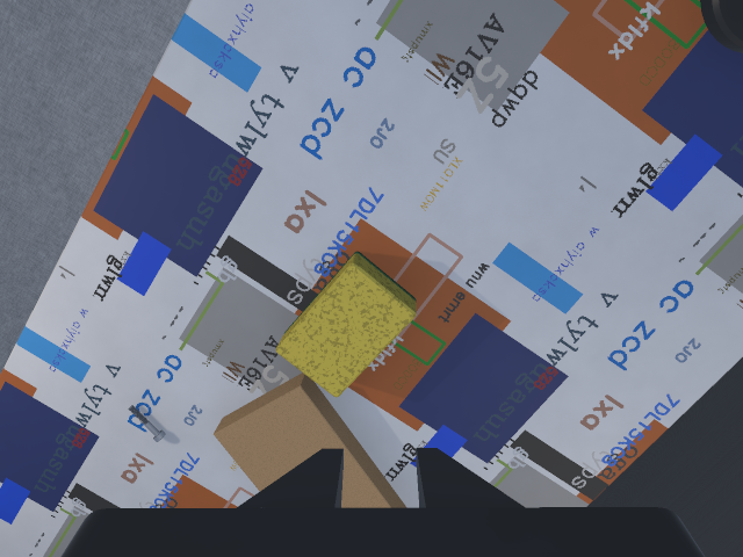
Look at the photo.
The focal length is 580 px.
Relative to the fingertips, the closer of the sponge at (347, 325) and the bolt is the sponge.
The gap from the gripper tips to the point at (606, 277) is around 36.8 cm.
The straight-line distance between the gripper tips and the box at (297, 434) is 36.3 cm.
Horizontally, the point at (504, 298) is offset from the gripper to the right.
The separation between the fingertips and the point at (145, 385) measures 43.6 cm.
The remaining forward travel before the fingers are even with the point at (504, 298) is 31.3 cm.
